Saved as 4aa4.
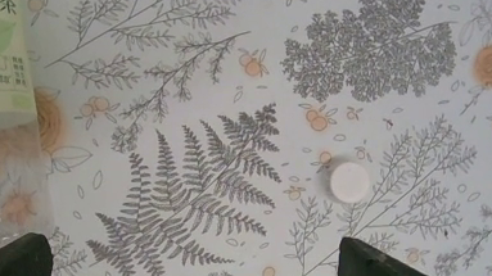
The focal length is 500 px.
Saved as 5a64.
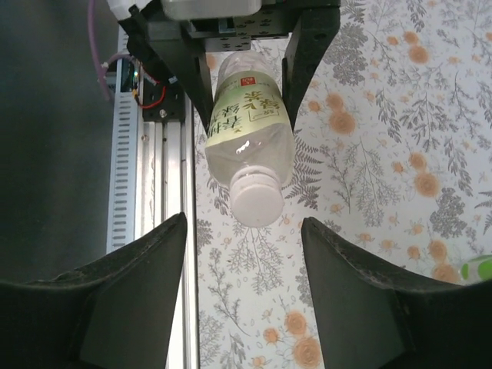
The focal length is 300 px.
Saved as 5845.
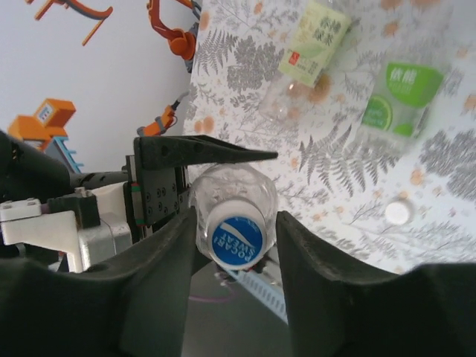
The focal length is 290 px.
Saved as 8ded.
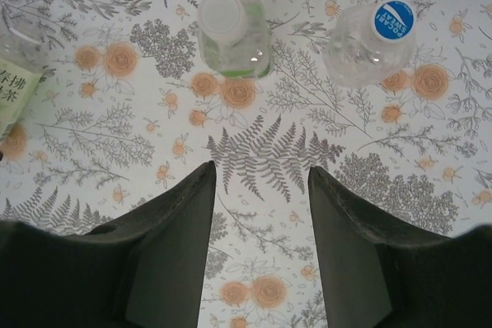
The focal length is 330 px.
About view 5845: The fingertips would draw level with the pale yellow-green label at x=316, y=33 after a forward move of 32.0 centimetres.
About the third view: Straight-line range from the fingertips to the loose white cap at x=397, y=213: 28.7 centimetres.
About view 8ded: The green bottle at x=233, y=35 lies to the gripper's left.
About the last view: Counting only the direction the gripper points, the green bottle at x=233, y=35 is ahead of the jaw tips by 10.6 centimetres.
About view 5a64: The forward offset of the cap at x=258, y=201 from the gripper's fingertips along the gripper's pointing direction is 1.8 centimetres.
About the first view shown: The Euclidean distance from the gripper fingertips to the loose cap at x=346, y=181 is 21.7 centimetres.
